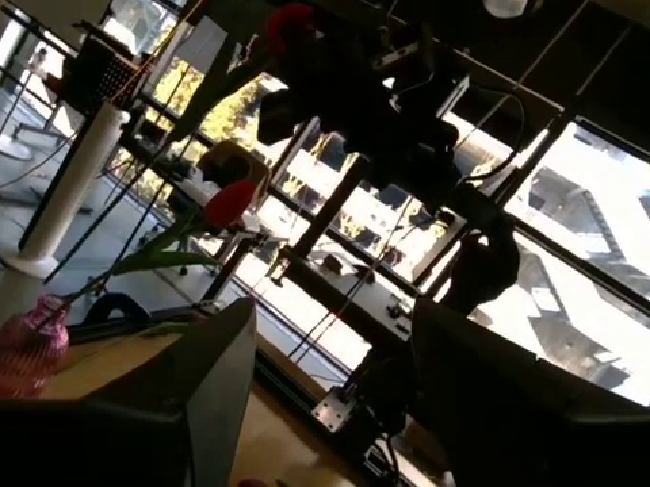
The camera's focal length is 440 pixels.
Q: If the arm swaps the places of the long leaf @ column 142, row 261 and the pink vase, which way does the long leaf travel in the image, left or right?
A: left
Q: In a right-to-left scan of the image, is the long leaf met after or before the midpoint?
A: after
